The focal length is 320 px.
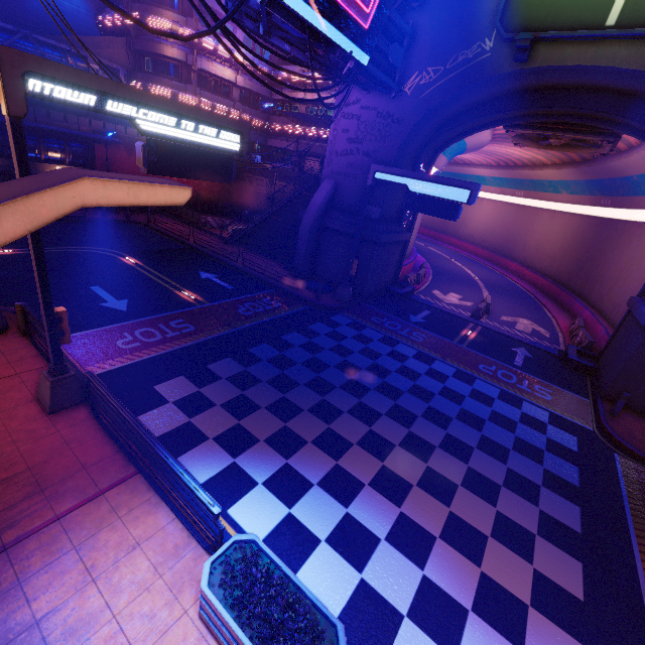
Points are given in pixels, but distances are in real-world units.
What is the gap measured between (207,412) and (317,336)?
6565 millimetres

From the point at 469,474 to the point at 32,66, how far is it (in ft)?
42.2

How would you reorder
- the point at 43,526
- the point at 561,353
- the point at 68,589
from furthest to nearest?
the point at 561,353, the point at 43,526, the point at 68,589

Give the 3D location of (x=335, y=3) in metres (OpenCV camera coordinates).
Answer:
(0.42, -10.63, 10.75)

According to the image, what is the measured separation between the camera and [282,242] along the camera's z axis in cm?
2506

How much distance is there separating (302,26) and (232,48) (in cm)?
2564

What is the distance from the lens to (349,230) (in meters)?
19.1

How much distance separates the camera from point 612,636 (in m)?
5.97

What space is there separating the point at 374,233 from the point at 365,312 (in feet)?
14.9

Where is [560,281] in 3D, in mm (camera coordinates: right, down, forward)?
(22680, -3884, 30688)

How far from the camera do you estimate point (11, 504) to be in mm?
5832

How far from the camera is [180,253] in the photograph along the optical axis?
21.5m

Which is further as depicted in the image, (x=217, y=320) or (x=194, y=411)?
(x=217, y=320)

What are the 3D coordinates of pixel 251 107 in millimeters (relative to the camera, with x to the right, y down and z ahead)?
(-7835, -23727, 35562)

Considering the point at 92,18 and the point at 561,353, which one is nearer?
the point at 561,353

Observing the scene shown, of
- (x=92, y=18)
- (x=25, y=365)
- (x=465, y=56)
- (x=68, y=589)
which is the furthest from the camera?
(x=92, y=18)

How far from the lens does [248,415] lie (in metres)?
9.24

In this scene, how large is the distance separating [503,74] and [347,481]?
680 inches

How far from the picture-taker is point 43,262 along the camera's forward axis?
674 centimetres

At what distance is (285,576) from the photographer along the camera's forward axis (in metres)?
5.00

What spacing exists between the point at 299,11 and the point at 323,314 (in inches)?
454

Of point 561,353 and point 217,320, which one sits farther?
point 561,353

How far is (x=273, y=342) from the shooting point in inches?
523
